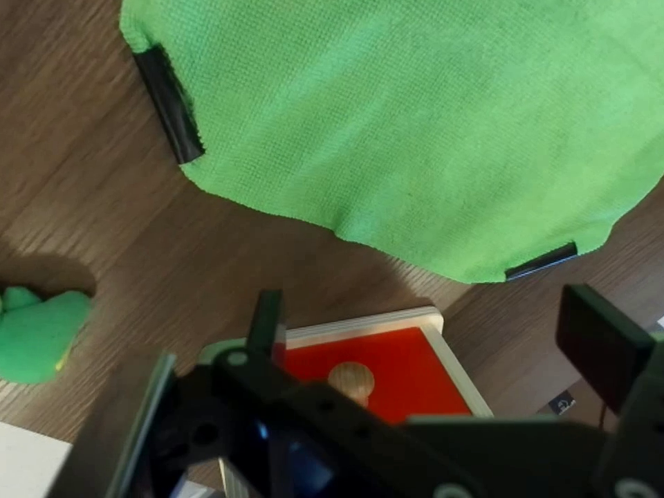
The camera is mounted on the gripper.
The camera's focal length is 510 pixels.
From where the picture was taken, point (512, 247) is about 30 centimetres away.
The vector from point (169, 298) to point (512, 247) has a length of 20 centimetres.
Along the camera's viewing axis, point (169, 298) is 27 centimetres out.
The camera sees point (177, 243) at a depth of 25 centimetres.
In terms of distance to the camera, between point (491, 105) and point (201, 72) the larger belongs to point (491, 105).
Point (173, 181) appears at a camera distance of 23 centimetres.
